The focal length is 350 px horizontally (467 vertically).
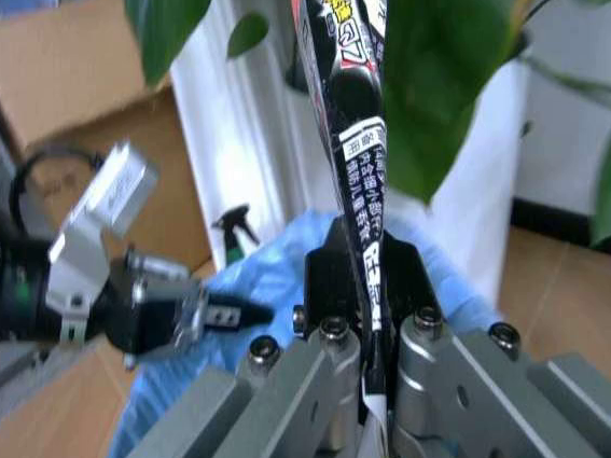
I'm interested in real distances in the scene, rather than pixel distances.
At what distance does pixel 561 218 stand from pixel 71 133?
106.3 centimetres

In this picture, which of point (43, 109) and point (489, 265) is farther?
point (43, 109)

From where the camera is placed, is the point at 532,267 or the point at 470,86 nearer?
the point at 470,86

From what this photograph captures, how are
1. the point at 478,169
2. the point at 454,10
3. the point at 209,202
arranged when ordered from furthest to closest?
the point at 209,202
the point at 478,169
the point at 454,10

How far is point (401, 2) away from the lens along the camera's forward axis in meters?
0.279

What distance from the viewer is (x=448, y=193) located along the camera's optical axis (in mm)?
443

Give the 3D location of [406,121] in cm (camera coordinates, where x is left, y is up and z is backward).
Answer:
(-9.2, 7.3, -31.3)

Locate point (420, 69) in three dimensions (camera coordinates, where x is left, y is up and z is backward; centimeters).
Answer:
(-9.4, 9.7, -28.0)

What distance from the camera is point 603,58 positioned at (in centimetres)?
62.0

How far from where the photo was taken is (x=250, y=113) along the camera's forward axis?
2.386 feet

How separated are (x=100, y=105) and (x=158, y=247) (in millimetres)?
304

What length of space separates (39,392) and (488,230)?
0.992 meters

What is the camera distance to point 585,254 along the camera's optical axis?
72.6 cm

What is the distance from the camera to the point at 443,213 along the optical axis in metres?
0.457

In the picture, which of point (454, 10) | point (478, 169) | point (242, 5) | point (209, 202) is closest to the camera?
point (454, 10)

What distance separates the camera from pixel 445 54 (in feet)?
0.839

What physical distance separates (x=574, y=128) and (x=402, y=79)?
613 mm

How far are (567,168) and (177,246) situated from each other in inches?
37.48

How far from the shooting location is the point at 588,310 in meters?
0.633

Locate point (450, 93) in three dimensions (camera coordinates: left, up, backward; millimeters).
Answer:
(-112, 78, -264)

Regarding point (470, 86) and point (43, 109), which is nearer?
point (470, 86)

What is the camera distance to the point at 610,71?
0.619m

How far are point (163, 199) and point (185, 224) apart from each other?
82 mm
